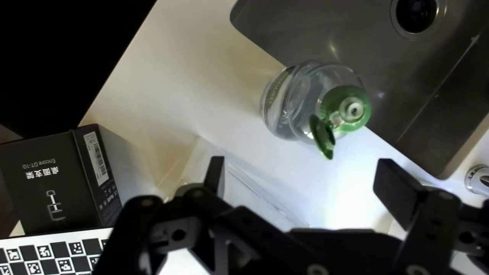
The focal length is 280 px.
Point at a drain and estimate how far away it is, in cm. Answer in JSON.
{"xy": [416, 14], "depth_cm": 57.1}
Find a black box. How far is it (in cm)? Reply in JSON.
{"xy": [55, 166], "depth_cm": 31.5}
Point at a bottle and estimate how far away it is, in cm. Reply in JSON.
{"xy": [314, 102], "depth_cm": 20.5}
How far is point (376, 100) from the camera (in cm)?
58.9
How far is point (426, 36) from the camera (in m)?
0.575
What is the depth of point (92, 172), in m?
0.335
